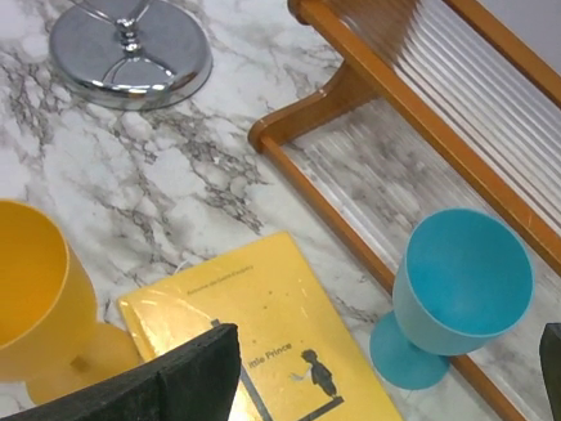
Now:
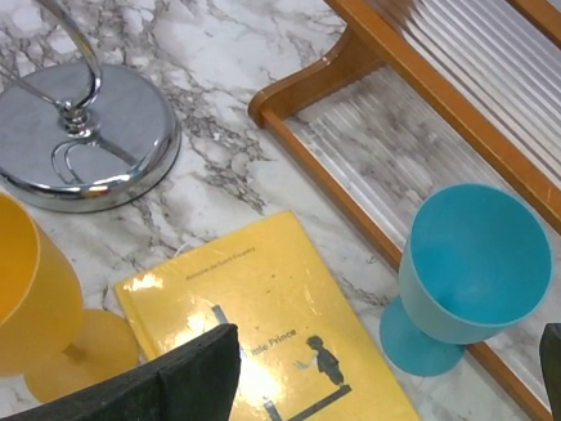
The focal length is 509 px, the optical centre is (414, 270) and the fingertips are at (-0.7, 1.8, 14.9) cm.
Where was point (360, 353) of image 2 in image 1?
[352, 367]
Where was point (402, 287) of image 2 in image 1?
[395, 301]
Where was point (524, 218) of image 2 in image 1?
[508, 240]
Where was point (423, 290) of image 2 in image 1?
[417, 302]
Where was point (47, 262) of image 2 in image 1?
[72, 272]
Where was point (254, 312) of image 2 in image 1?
[251, 326]
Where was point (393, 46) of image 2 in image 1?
[387, 82]
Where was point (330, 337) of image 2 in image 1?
[323, 351]
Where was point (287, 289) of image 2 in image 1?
[283, 305]
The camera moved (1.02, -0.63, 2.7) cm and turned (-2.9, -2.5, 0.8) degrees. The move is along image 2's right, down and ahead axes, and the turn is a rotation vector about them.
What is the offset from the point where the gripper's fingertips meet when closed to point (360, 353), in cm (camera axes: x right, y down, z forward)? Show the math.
Same point in image 1: (352, 367)
Lens distortion: small
Without the rotation = (352, 367) rotated by (2.9, 2.5, -0.8) degrees = (376, 341)
Shift in x = 376 - 360 = 16 px
Pixels from centre = 376 - 414 = -38 px
Depth = (focal length * move right - pixels from centre * move ahead) / shift = (509 * 1.02 - (-38) * 2.7) / 16 = (519.18 - (-102.6)) / 16 = 621.78 / 16 = 38.9 cm
Right of the camera = (x - centre x) * depth / focal length = (360 - 414) * 38.9 / 509 = -4.1 cm
Down from the camera = (y - centre y) * depth / focal length = (353 - 270) * 38.9 / 509 = 6.3 cm
From the fingertips = (right, down, depth) - fingertips = (-4.1, 6.3, 38.9) - (-0.7, 1.8, 14.9) = (-3.4, 4.5, 24.0) cm
Between the fingers? no
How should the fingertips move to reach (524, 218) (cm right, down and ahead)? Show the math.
Same point in image 1: (508, 240)
Lens distortion: small
Without the rotation = (508, 240) rotated by (2.9, 2.5, -0.8) degrees = (531, 212)
Shift in x = 531 - 524 = 7 px, too small to triangulate
Depth ~ 29.3 cm
Right of the camera = (x - centre x) * depth / focal length = (524 - 414) * 29.3 / 509 = 6.3 cm
Down from the camera = (y - centre y) * depth / focal length = (218 - 270) * 29.3 / 509 = -3.0 cm
From the fingertips = (right, down, depth) - fingertips = (6.3, -3.0, 29.3) - (-0.7, 1.8, 14.9) = (7.0, -4.8, 14.4) cm
Between the fingers? no
